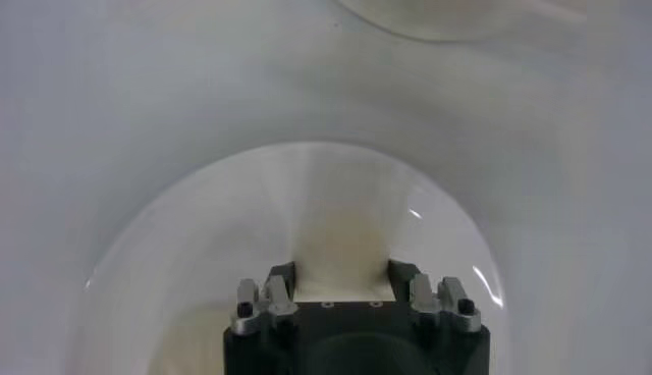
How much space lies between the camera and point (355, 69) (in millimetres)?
258

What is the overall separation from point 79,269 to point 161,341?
73 mm

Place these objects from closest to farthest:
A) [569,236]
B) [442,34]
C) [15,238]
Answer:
[15,238]
[442,34]
[569,236]

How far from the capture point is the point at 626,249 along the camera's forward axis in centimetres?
31.7

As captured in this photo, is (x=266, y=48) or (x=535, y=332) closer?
(x=266, y=48)

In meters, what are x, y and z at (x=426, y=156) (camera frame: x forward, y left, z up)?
(0.273, -0.079, 0.030)

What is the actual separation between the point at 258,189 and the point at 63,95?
141 mm

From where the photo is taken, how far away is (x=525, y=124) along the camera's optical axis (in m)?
0.290

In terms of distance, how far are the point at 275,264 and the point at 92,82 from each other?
175 millimetres

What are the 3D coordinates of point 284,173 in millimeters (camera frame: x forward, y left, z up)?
(231, 30, 14)

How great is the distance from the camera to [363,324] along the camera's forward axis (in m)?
0.150

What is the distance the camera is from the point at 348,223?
0.819ft

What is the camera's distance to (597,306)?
0.313 meters

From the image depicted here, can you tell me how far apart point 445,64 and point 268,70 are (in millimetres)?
144

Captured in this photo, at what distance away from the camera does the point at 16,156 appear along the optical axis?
0.215 metres

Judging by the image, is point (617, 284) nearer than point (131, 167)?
No

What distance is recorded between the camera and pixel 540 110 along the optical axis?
0.293 m
